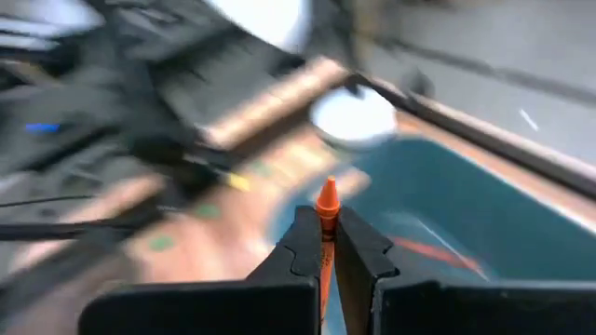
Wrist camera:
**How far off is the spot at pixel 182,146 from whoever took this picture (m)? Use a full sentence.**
Seen from the camera, the spot at pixel 182,146 lies at a depth of 0.477 meters.

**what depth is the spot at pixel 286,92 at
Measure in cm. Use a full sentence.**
The z-distance from the camera to the spot at pixel 286,92 is 67.7 centimeters.

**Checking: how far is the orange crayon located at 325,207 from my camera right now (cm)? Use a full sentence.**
Along the camera's viewing axis, the orange crayon located at 325,207 is 9.6 centimeters out.

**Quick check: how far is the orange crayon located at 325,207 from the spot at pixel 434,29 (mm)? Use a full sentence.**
The distance from the orange crayon located at 325,207 to the spot at pixel 434,29 is 2849 millimeters.

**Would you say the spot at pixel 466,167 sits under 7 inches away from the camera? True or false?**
False

